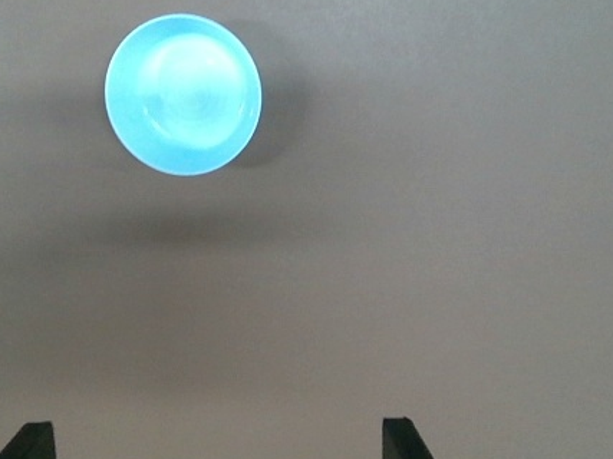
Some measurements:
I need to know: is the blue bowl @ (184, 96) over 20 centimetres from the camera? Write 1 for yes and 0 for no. 1
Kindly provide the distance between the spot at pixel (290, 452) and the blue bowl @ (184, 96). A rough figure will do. Straight line: 37 centimetres.
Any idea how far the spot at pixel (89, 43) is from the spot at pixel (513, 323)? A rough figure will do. Best guess: 45 centimetres.
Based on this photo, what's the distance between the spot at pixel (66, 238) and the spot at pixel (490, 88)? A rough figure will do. approx 39 centimetres
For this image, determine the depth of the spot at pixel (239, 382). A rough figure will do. Around 55 centimetres.
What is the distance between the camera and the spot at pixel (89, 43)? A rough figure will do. The camera is 44 centimetres from the spot at pixel (89, 43).
